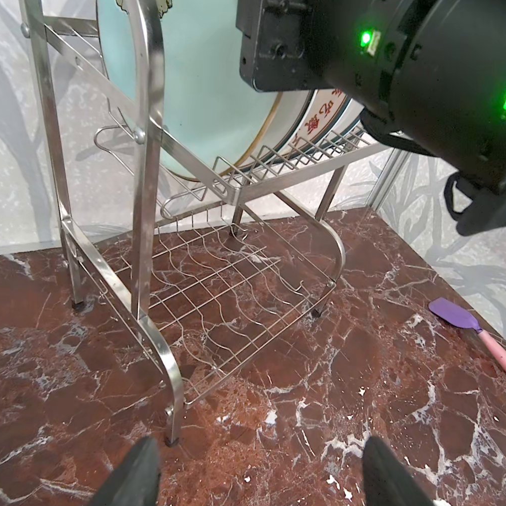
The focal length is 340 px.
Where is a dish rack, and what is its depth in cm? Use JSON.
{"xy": [208, 285], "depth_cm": 58.7}
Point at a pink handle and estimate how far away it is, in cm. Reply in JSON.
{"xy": [500, 354], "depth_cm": 64.5}
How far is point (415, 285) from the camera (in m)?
0.76
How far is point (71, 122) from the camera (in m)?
0.48
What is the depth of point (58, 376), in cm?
41.2
